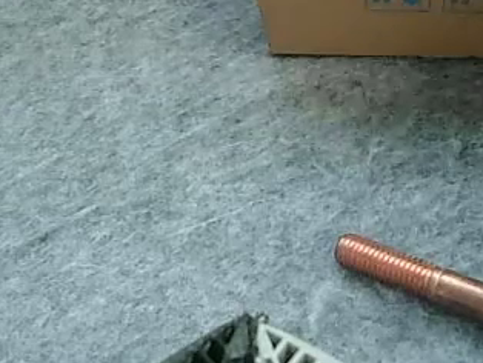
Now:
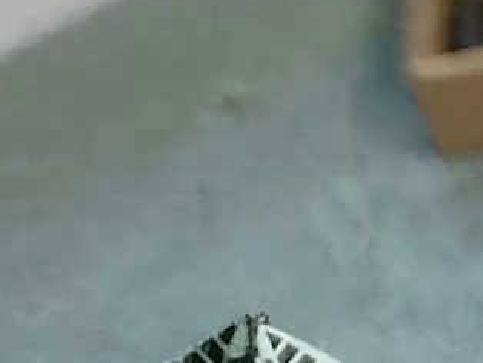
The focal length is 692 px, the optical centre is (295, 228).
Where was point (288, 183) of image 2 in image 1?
[75, 56]
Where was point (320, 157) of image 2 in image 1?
[122, 31]
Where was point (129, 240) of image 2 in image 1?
out of view
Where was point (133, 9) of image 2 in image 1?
out of view
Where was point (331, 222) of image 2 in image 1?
[122, 113]
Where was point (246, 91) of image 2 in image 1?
out of view
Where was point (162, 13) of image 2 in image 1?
out of view
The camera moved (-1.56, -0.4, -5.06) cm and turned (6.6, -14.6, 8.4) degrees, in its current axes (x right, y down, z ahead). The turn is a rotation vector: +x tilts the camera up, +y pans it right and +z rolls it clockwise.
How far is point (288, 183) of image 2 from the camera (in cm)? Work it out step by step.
Match in image 1: (75, 56)
Lens distortion: small
With the camera's turn undone = (75, 56) rotated by (-6.6, 14.6, -8.4) degrees = (245, 164)
Disparity in x = 245 − 288 = -43 px
Pixels from centre = 245 − 295 = -50 px
Depth = (focal length × move right − pixels from centre × move ahead) / disparity = (692 × (-1.56) − (-50) × (-5.06)) / (-43) = (-1079.52 − 253) / (-43) = -1332.52 / (-43) = 31.0 cm
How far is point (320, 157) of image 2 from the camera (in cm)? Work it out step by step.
Match in image 1: (122, 31)
Lens distortion: small
With the camera's turn undone = (122, 31) rotated by (-6.6, 14.6, -8.4) degrees = (284, 133)
Disparity in x = 284 − 320 = -36 px
Pixels from centre = 284 − 295 = -11 px
Depth = (focal length × move right − pixels from centre × move ahead) / disparity = (692 × (-1.56) − (-11) × (-5.06)) / (-36) = (-1079.52 − 55.66) / (-36) = -1135.18 / (-36) = 31.5 cm
